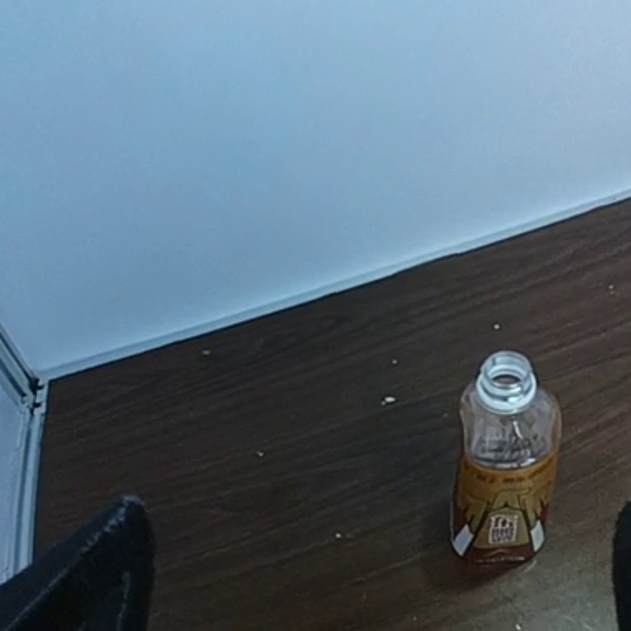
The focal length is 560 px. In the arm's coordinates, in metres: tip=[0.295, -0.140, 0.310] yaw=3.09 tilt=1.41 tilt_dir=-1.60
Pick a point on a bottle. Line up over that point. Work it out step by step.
Bottle: pixel (512, 419)
Spot straight below the gripper: below the image
Gap right in the image ≈ 0.050 m
Gap up in the image ≈ 0.135 m
Image right, in the arm's axes = (cos(yaw), sin(yaw)) = (cos(3.09), sin(3.09)) = (-0.999, 0.052)
Image up, in the arm's axes = (-sin(yaw), cos(yaw)) = (-0.052, -0.999)
Move = gap right · image right + gap up · image up = 0.050 · (-0.999, 0.052) + 0.135 · (-0.052, -0.999) = (-0.057, -0.132) m
Goal = tip + move = (0.295, -0.140) + (-0.057, -0.132) = (0.238, -0.272) m
Distance to move = √((-0.057)² + (-0.132)²) = 0.144 m
Lined up before moving (within 0.02 m)? 0.144 ≥ 0.02, so no
